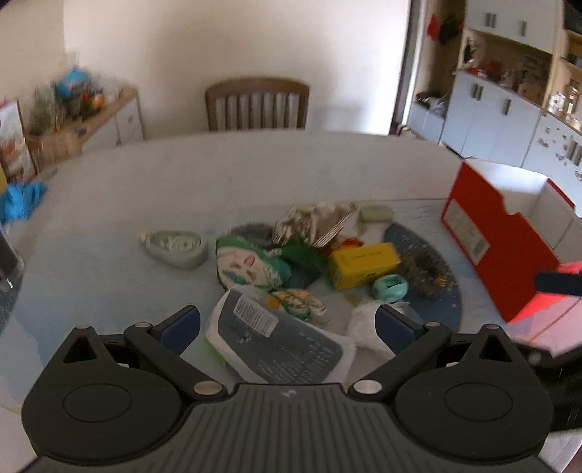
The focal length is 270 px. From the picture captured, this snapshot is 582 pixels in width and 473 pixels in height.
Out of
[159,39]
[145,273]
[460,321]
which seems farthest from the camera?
[159,39]

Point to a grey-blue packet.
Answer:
(280,346)

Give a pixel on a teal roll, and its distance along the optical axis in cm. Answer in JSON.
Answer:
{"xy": [390, 287], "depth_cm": 26.1}

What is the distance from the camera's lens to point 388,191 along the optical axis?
43.6cm

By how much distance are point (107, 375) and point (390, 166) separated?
1.794 ft

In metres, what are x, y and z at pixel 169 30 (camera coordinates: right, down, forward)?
(-0.503, -0.894, 0.809)

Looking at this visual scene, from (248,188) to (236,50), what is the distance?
0.933 meters

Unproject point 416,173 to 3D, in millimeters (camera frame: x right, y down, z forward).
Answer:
(262, -141, 500)

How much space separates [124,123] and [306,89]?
2.531 feet

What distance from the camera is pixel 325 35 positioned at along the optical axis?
0.964 meters

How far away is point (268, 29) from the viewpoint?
0.910 metres

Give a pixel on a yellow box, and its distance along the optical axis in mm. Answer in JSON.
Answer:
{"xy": [364, 264], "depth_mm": 270}

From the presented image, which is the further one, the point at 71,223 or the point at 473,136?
the point at 473,136

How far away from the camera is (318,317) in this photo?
25.4cm

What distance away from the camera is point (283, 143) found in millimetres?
550

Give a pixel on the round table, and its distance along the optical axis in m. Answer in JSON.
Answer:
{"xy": [109, 204], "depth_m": 0.379}

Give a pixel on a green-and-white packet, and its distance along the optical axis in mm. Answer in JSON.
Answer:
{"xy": [251, 264], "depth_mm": 248}

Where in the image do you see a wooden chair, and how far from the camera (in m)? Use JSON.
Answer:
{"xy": [256, 104], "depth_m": 1.107}

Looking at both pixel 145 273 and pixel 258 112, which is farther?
pixel 258 112

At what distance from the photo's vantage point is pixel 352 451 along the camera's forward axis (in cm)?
3.9

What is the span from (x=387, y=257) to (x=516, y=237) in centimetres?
16.7

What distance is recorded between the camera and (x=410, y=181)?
46.8cm

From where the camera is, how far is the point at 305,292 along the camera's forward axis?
0.247 meters
